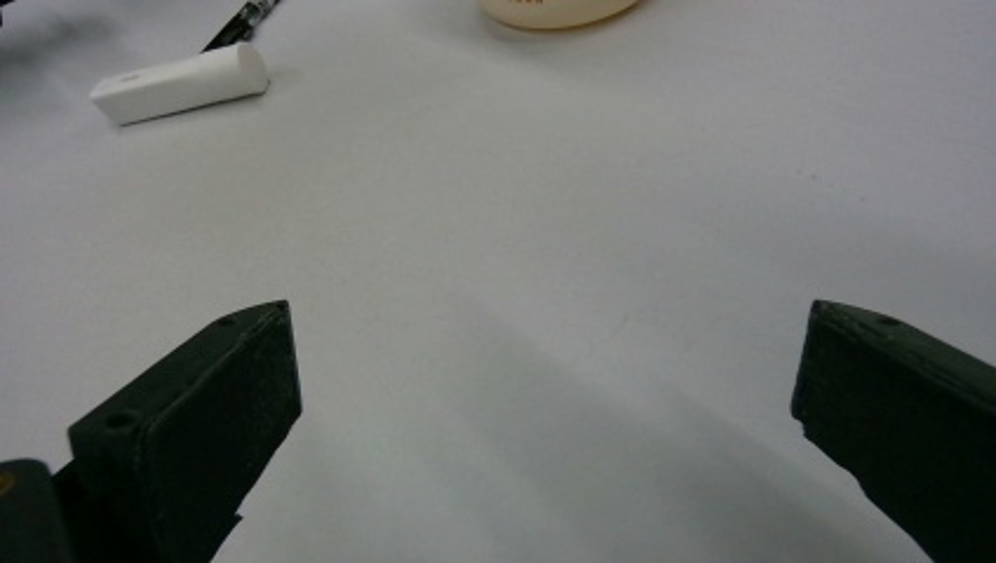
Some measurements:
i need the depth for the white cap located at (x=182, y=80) around 256 millimetres
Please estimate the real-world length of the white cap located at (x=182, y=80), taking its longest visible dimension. around 92 millimetres
